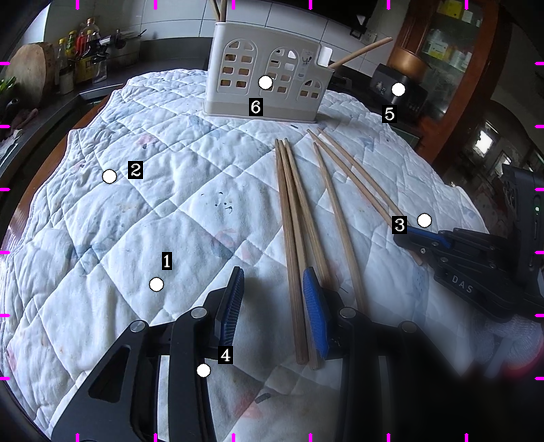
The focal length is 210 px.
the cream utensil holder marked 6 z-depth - 0.250 m
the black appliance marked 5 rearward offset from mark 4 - 0.688 m
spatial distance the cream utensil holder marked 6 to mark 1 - 0.279 m
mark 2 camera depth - 0.158 m
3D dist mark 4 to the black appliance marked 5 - 1.157 m
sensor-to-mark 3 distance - 0.236 m
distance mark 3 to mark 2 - 0.382 m
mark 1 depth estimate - 0.113 m
